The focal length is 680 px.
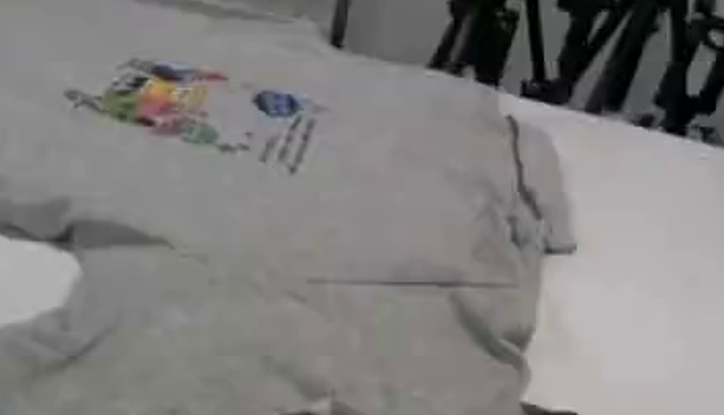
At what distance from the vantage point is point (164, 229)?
32.3 centimetres

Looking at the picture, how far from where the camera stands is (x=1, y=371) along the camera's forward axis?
0.746 feet

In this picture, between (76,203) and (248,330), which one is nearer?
(248,330)

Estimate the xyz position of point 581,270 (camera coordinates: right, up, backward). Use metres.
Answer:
(0.128, -0.037, -0.384)

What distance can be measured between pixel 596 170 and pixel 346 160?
0.710ft

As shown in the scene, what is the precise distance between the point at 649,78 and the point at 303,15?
2.258 ft

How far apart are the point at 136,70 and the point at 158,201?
198 millimetres

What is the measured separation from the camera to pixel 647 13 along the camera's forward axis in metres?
1.165

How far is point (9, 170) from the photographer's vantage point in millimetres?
343

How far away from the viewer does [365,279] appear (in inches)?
12.68

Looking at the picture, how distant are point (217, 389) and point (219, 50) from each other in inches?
16.13

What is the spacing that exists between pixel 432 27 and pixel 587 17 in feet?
1.461

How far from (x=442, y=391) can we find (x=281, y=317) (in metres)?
0.074

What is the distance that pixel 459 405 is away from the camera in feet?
0.839

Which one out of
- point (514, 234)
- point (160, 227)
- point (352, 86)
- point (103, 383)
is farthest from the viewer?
point (352, 86)

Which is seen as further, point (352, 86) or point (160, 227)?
point (352, 86)

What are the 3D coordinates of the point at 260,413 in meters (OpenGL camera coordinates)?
(-0.036, -0.073, -0.236)

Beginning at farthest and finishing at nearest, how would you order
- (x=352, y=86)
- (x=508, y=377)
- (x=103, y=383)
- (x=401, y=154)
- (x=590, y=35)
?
(x=590, y=35) → (x=352, y=86) → (x=401, y=154) → (x=508, y=377) → (x=103, y=383)

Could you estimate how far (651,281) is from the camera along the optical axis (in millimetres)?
390

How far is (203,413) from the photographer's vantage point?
23.2 cm

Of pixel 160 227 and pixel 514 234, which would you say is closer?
pixel 160 227

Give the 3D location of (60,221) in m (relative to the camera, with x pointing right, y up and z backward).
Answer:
(-0.137, -0.007, -0.320)

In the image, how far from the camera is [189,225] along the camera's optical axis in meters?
0.333
